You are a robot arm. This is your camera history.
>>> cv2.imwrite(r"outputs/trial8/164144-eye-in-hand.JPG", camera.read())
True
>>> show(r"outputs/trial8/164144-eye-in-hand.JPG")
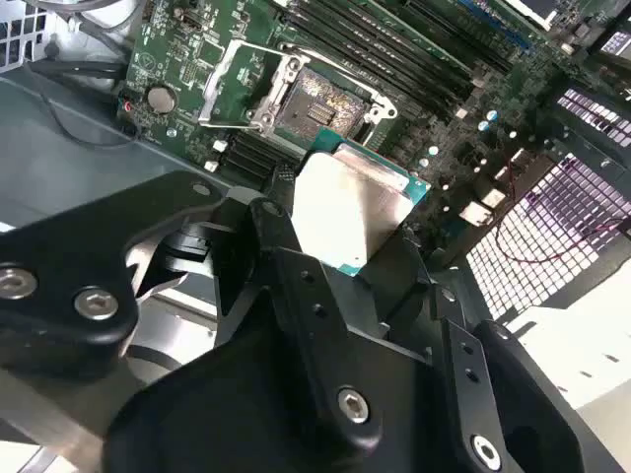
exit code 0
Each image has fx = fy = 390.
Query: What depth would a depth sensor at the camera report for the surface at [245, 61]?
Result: 28.6 cm
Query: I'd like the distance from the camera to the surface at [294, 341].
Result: 7.1 cm
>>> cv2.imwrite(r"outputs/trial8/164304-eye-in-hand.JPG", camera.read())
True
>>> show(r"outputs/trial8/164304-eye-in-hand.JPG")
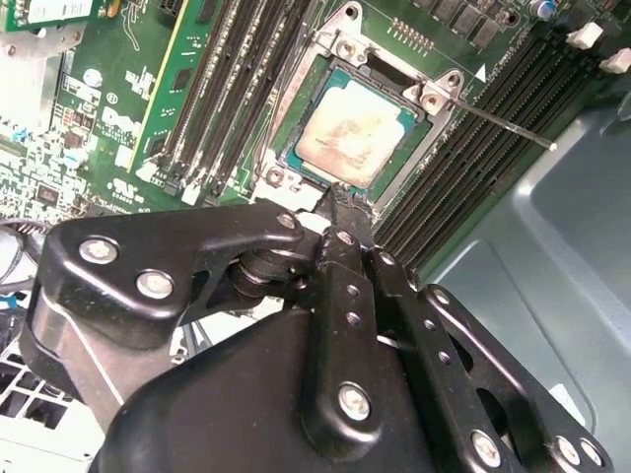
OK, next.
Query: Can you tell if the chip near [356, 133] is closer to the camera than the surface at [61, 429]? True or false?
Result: True
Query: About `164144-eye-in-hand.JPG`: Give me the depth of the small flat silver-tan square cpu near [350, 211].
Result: 14.3 cm
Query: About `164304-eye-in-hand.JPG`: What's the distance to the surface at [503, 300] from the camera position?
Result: 18.4 cm
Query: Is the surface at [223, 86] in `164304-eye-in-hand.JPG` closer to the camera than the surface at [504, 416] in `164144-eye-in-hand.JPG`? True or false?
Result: False
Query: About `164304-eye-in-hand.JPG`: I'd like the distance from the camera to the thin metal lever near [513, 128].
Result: 18.8 cm
